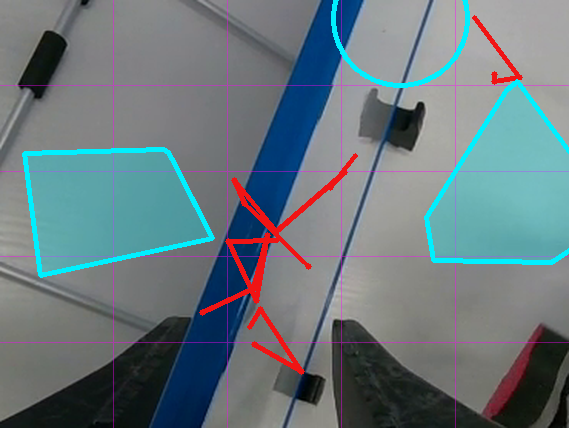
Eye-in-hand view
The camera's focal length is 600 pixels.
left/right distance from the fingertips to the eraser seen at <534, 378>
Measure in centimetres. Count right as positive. 10.1
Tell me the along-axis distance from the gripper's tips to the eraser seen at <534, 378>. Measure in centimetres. 2.8
